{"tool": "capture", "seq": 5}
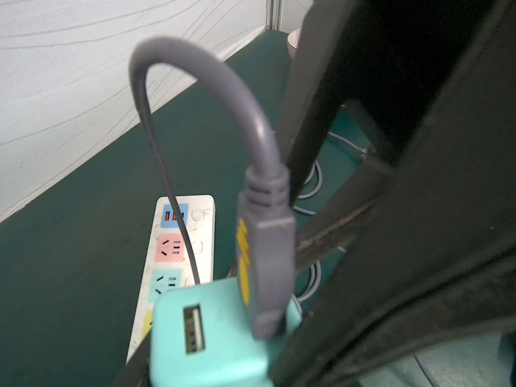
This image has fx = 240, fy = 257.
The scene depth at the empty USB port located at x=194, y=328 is 0.067 m.
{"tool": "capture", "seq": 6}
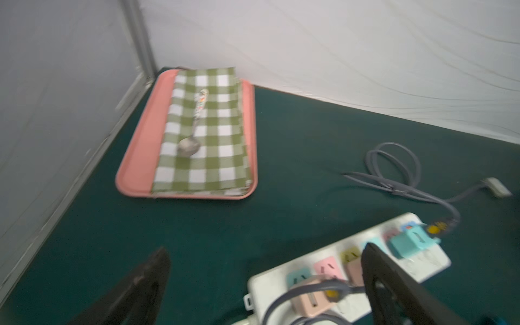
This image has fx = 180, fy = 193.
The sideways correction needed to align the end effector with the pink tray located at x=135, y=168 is 0.195 m left.
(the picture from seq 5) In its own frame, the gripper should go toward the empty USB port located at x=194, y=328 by 0.008 m left and 0.027 m up.
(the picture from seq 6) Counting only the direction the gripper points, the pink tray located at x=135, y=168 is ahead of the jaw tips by 0.190 m.
